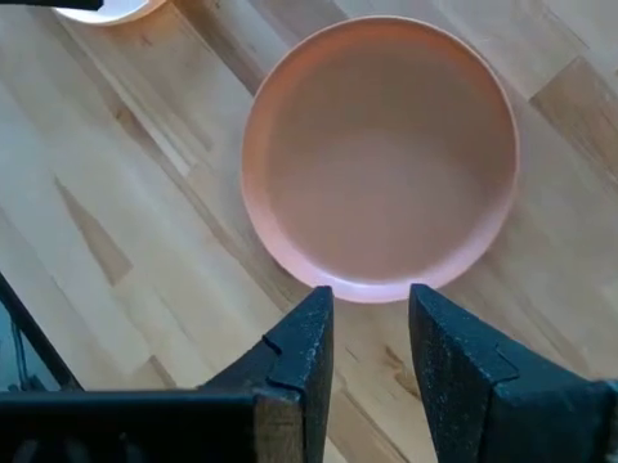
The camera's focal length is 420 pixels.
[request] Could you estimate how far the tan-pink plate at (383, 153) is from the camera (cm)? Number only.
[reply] 28.8
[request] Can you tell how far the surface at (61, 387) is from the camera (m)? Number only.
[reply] 0.416
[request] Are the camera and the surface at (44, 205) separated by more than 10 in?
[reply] Yes
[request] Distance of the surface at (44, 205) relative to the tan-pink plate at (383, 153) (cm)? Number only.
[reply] 32.4
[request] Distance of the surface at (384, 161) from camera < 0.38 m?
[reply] Yes
